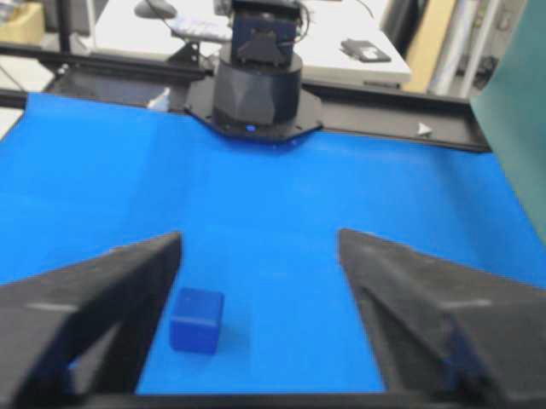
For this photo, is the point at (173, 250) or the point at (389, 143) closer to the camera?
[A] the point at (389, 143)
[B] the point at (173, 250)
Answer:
B
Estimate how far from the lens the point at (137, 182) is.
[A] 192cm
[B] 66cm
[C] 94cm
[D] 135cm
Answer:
B
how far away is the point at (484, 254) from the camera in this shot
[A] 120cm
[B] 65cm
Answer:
B
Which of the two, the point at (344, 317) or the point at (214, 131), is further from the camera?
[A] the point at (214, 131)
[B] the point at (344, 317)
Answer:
A
